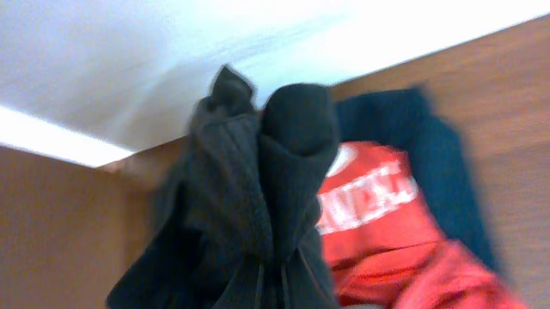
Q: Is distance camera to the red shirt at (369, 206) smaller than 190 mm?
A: no
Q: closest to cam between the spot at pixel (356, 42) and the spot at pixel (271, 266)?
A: the spot at pixel (271, 266)
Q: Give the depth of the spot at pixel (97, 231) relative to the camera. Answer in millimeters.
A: roughly 413 mm
